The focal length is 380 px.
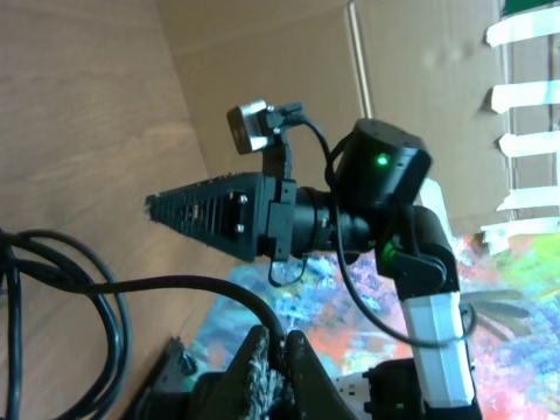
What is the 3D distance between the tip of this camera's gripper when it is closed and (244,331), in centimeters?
117.6

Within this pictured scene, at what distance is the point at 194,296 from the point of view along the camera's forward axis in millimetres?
829

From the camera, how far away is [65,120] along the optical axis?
1.804 ft

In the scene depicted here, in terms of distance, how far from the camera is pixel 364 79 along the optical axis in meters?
0.87

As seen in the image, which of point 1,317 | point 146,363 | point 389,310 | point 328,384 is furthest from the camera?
point 389,310

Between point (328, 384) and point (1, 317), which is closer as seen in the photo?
point (328, 384)

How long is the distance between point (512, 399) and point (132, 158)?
4.129 feet

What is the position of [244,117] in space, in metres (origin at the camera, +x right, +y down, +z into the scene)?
(-0.029, -0.076, 0.310)

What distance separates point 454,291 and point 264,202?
207mm

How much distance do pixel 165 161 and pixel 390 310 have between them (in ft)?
2.47

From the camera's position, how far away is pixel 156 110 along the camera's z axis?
2.647 feet

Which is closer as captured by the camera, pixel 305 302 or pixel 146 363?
pixel 146 363

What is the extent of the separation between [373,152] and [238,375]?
0.27 metres

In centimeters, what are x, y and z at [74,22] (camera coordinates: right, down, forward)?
(-32.9, -29.9, 60.2)

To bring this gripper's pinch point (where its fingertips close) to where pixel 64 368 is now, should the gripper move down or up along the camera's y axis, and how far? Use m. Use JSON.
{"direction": "down", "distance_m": 0.166}

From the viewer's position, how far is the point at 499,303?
3.367 feet

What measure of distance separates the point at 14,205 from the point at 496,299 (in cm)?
110.0

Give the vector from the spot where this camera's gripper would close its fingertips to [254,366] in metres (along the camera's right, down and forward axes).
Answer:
(-0.004, -0.005, -0.025)

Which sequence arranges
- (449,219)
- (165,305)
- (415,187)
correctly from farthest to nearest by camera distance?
(449,219) > (165,305) > (415,187)

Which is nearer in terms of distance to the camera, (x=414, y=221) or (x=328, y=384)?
(x=328, y=384)

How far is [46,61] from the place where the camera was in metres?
0.53

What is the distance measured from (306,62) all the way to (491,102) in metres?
0.43

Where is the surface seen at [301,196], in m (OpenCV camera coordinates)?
(0.018, -0.011, 0.325)

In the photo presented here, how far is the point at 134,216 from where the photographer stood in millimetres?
672

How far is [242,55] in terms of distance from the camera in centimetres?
89.6

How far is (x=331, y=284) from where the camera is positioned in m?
1.11

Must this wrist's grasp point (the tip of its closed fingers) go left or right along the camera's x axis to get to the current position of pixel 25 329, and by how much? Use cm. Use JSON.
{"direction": "left", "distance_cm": 29.3}
